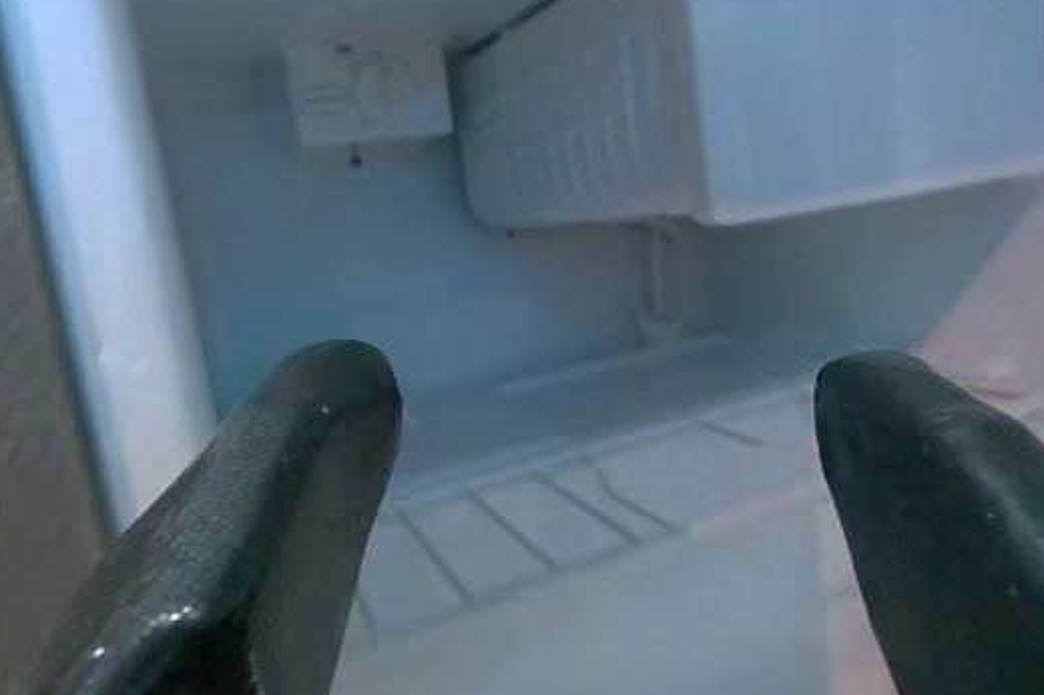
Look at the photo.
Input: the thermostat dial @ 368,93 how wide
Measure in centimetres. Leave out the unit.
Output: 3.2
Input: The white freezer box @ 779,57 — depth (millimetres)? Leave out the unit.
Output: 288
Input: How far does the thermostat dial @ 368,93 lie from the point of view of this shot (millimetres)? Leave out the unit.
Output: 425
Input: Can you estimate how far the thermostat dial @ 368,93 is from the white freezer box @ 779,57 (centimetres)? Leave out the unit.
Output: 22.4
